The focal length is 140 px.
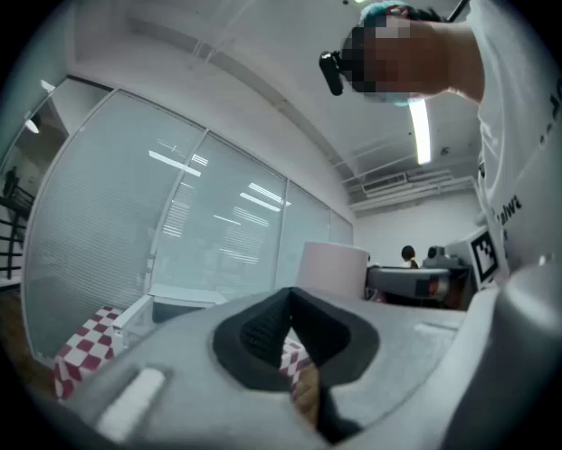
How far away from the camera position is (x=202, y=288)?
107.6 centimetres

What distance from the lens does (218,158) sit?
1352mm

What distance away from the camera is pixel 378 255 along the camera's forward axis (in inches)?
120.42

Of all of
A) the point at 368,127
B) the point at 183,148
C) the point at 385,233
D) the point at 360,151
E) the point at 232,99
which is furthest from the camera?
the point at 385,233

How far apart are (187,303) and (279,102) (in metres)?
3.08

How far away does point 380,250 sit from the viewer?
10.083ft

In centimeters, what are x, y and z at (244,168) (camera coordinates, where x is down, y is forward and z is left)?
(-68.4, 156.2, 44.2)

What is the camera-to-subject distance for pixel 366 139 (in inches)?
89.28

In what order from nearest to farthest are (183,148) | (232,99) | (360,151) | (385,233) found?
(183,148), (232,99), (360,151), (385,233)

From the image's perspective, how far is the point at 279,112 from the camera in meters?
2.15

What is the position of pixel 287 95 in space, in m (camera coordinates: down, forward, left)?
(-2.094, 1.701, -0.100)

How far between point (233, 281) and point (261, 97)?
2928mm

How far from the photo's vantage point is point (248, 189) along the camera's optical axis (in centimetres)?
156.3

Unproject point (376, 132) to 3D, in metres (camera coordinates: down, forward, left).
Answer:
(-1.824, 2.058, -1.881)

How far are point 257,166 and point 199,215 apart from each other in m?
0.97

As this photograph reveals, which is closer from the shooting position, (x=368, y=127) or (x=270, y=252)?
(x=270, y=252)

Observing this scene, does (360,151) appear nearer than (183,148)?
No

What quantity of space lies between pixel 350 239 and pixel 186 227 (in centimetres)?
347.6

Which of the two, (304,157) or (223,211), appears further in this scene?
(304,157)

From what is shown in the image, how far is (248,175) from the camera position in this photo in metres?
1.59

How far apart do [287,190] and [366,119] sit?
2046 mm

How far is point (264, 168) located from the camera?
5.797 feet

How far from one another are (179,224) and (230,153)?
3.229 feet
